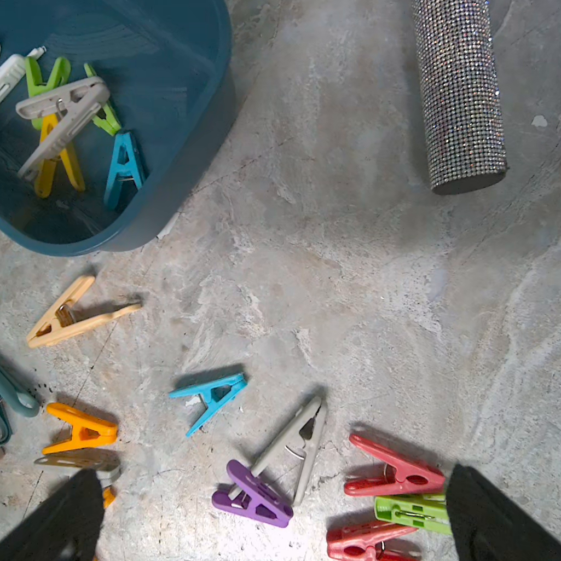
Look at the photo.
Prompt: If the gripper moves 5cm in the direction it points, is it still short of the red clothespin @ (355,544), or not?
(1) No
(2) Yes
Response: (2)

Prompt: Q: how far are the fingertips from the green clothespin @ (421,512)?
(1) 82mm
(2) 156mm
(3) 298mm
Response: (2)

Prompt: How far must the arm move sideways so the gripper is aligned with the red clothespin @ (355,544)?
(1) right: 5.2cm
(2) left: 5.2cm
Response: (1)

